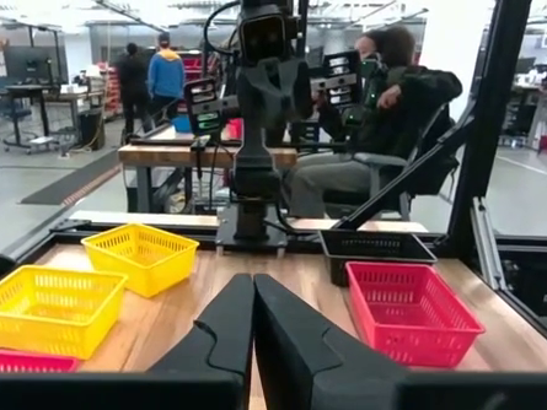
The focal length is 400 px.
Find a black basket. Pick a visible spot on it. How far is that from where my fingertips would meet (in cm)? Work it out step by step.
Where the fingertips would meet: pixel (258, 293), depth ≈ 11.0 cm
Black basket: pixel (348, 246), depth ≈ 69.9 cm
Forward = object depth - fingertip depth = 69.9 - 11.0 = 58.9 cm
Right of the fingertips ≈ 21.3 cm
Down from the fingertips ≈ 2.0 cm
Distance = sqrt(forward^2 + right^2 + down^2) = sqrt(58.9^2 + 21.3^2 + 2.0^2) = 62.7 cm
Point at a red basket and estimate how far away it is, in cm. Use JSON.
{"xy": [392, 301], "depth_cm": 55.6}
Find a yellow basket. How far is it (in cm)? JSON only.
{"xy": [35, 324], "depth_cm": 43.5}
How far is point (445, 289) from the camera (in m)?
0.486
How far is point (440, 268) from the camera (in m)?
0.663
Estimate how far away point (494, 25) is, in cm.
57.8
